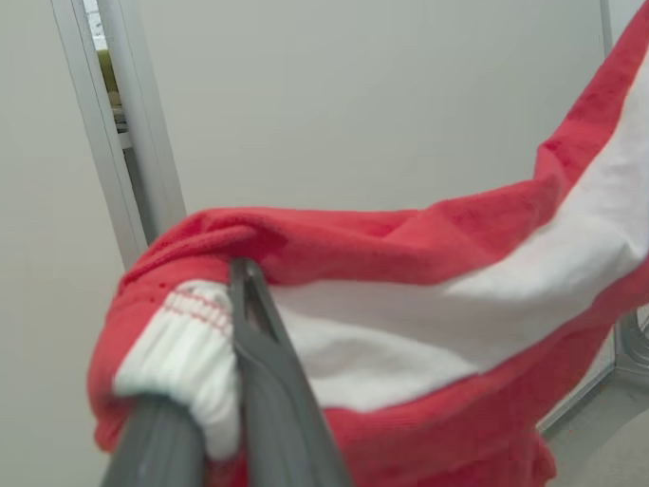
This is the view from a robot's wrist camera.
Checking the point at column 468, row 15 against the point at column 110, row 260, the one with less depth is the point at column 110, row 260.
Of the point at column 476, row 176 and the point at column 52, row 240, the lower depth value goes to the point at column 52, row 240.
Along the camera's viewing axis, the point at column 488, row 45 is 77.4 cm out.
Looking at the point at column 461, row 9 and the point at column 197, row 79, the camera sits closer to the point at column 197, row 79.
